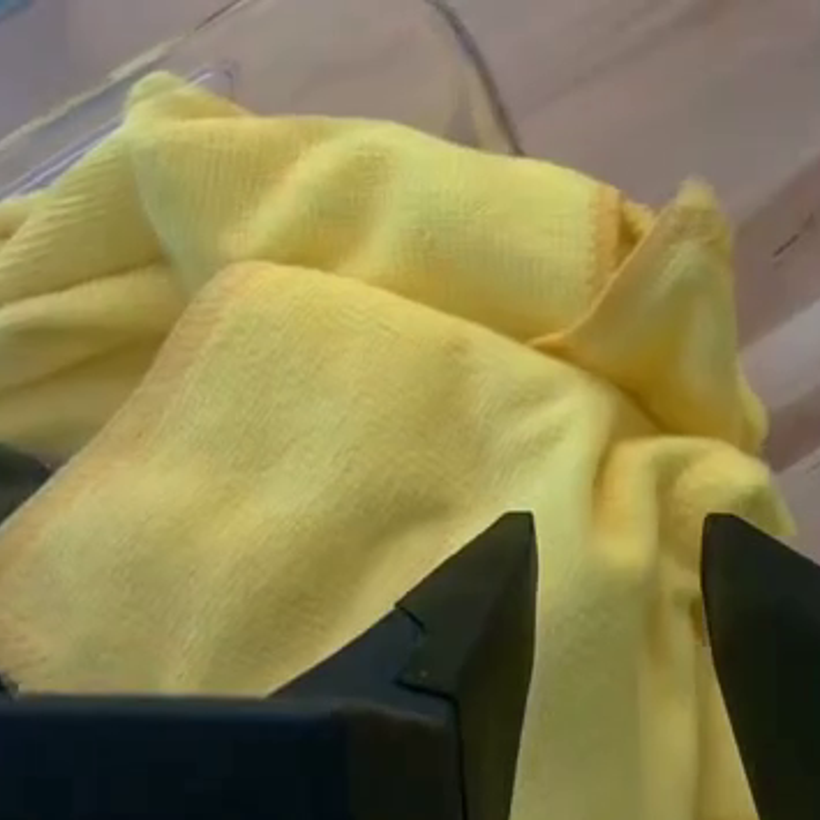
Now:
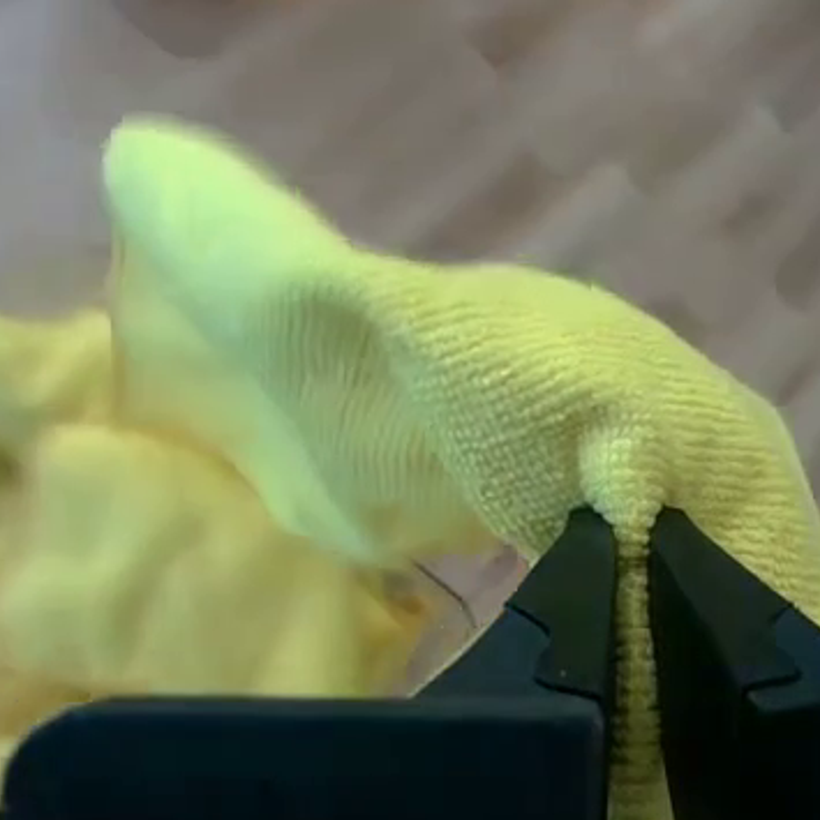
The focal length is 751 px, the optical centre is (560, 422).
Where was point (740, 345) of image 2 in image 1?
out of view
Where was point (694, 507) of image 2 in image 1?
moved
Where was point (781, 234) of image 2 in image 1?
out of view
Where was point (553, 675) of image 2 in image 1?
on the gripper
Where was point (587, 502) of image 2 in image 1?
moved
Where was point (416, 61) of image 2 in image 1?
out of view
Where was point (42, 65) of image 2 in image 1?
out of view
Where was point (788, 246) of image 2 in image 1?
out of view
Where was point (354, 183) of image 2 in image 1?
out of view
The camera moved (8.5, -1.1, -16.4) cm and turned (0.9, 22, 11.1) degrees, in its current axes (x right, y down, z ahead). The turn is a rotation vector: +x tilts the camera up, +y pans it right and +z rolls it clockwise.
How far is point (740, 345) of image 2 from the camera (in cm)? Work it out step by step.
Match in image 1: out of view, so can't triangulate
Depth ≈ 55.2 cm
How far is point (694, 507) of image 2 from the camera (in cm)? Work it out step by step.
Match in image 1: it moved, so can't triangulate
Depth ≈ 10.9 cm
